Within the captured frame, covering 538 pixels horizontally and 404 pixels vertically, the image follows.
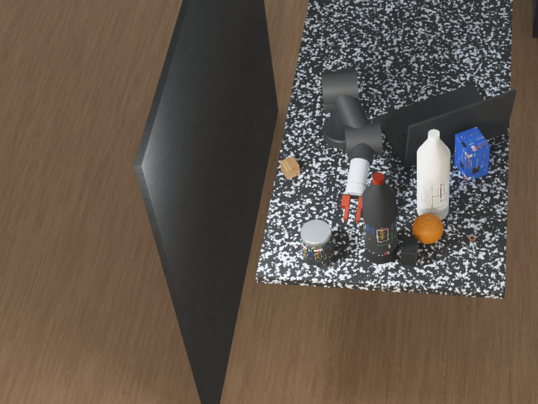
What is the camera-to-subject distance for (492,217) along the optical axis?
3183 mm

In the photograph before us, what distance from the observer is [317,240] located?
10.052 ft

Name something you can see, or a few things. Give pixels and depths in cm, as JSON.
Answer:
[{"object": "jar", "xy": [317, 242], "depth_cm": 305.9}, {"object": "block", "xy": [409, 252], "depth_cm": 306.6}]

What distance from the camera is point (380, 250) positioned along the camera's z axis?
3.071 metres

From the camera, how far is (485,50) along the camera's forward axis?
360.8 centimetres

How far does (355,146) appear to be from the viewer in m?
3.176

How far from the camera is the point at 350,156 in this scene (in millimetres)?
3172

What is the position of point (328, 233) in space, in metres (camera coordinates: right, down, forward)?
(0.158, 0.084, 3.075)

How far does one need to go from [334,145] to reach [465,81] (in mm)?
476

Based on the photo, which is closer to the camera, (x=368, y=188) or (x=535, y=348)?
(x=368, y=188)

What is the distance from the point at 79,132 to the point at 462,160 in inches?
81.07

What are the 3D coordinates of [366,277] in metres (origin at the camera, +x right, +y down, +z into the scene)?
(0.261, 0.202, 3.095)

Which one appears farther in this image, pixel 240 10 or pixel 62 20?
pixel 62 20

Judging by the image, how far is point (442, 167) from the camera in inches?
119.18

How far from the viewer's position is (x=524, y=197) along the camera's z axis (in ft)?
14.267

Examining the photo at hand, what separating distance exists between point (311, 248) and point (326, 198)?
10.12 inches

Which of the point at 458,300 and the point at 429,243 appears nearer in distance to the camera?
the point at 429,243

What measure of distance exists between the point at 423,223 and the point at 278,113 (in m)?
1.755
